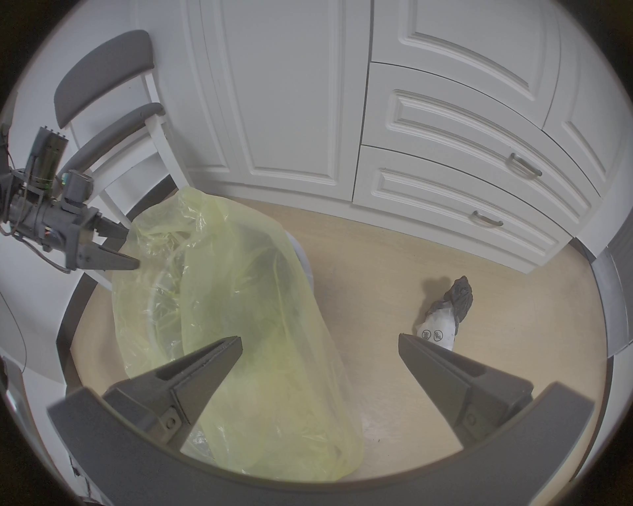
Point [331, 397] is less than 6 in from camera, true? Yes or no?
no
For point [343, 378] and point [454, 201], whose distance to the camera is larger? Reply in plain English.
Farther: point [454, 201]
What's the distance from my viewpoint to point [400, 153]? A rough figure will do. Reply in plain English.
The depth is 13 in.
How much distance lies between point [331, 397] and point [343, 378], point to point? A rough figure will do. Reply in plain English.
It comes to 2 in.
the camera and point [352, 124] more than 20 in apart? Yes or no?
no
